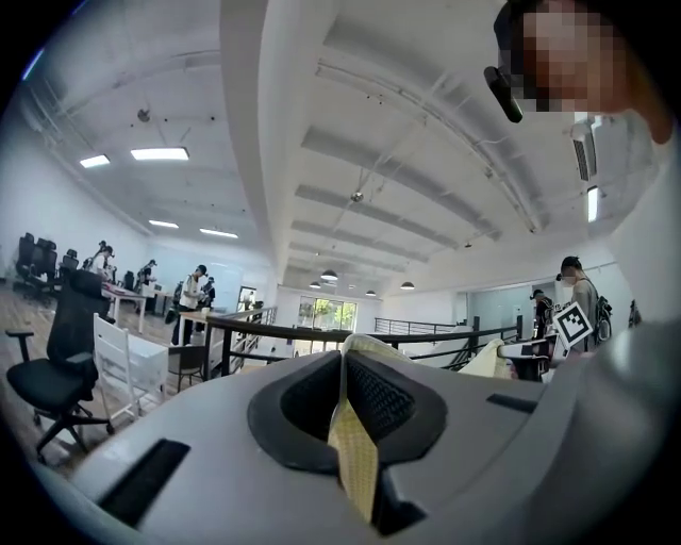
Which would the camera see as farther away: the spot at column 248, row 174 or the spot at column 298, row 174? the spot at column 298, row 174
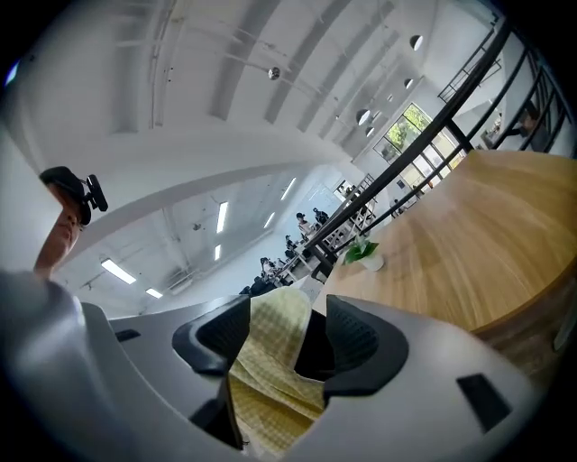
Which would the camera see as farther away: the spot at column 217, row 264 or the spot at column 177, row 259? the spot at column 217, row 264
